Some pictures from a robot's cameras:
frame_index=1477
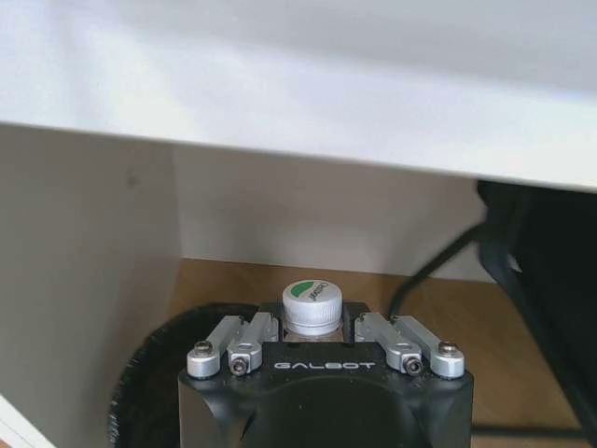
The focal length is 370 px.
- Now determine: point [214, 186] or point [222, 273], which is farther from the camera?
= point [222, 273]
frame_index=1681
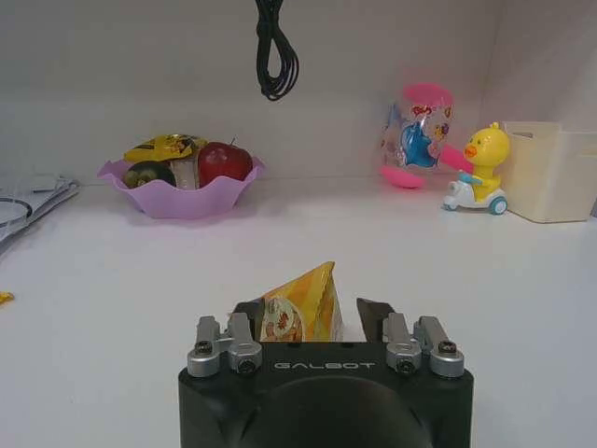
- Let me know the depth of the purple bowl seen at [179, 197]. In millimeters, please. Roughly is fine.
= 430
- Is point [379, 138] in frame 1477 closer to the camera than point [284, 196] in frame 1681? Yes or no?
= yes
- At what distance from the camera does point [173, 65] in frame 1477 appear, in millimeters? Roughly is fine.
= 77
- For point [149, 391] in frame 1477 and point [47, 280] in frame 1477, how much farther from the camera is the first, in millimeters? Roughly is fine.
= 118
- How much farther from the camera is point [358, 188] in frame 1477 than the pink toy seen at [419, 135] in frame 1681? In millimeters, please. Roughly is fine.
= 122
